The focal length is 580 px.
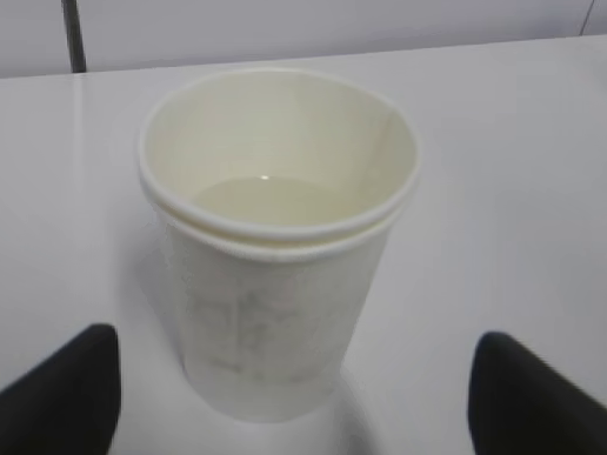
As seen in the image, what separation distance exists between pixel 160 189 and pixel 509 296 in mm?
154

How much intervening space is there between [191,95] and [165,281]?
0.084 meters

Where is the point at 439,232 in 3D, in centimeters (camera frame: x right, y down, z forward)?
(5.9, 0.2, 25.3)

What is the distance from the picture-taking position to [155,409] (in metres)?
0.173

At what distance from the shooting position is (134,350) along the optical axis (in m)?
0.189

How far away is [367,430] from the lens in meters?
0.175

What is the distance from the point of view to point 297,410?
6.84 inches

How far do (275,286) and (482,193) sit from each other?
0.601 ft

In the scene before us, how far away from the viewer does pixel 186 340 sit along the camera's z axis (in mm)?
164

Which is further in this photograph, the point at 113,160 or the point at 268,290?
the point at 113,160

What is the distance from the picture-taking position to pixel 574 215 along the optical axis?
0.273 m

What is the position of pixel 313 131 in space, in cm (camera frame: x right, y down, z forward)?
(0.3, -2.9, 17.0)

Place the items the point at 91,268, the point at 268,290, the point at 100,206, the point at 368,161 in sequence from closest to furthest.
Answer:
1. the point at 268,290
2. the point at 368,161
3. the point at 91,268
4. the point at 100,206

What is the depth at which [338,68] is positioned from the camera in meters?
0.376

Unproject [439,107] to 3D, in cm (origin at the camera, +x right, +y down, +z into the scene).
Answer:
(8.1, -7.2, 34.6)

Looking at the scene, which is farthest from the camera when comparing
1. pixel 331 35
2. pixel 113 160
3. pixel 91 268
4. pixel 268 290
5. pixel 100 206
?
pixel 331 35

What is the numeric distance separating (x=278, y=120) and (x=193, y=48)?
0.220 m

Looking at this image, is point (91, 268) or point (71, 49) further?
point (71, 49)

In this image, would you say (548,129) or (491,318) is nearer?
(491,318)

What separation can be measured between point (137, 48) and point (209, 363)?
251 millimetres

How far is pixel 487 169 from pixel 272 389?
7.30 inches

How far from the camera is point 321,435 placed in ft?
0.566

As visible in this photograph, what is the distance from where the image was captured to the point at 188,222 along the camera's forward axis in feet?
0.394
